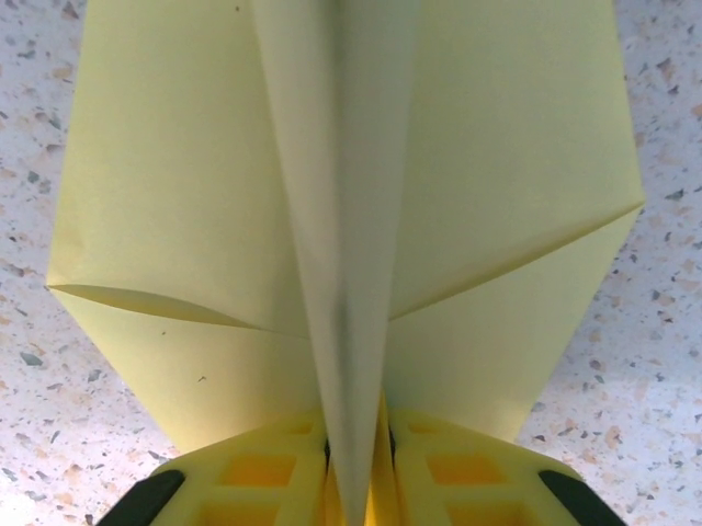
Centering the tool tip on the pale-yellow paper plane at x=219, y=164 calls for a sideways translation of 2.5 centimetres to the left.
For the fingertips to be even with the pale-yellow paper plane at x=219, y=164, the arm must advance 0.8 centimetres.
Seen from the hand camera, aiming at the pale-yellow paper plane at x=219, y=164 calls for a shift up.
